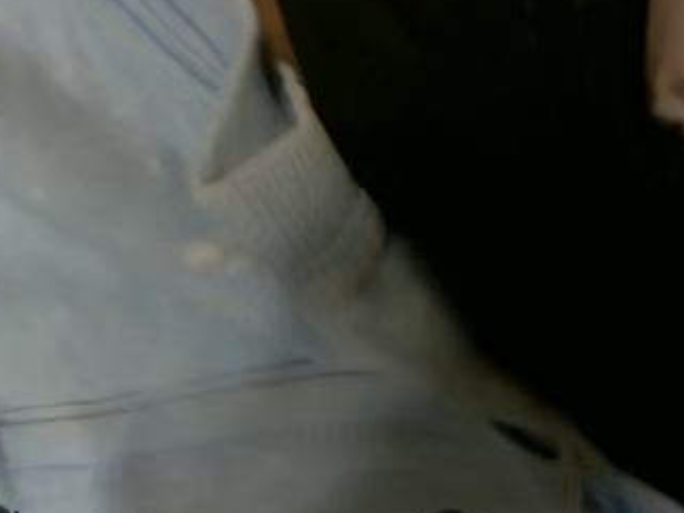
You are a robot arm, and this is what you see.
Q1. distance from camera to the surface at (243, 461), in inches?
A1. 5.0 inches

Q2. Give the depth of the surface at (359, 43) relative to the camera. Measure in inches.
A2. 3.7 inches

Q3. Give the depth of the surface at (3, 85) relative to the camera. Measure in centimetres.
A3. 13.2 centimetres

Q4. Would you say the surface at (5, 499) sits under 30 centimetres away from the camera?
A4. yes

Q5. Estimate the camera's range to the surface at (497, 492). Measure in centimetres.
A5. 12.4 centimetres

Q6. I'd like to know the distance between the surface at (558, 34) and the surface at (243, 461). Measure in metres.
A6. 0.087 metres

